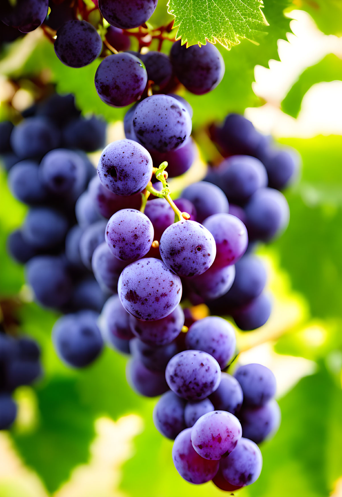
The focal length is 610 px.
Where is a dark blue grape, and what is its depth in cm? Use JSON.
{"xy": [161, 123], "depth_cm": 17.2}
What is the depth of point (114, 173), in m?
0.162
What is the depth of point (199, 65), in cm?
18.7
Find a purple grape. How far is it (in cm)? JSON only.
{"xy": [149, 289], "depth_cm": 16.3}
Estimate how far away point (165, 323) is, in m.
0.185
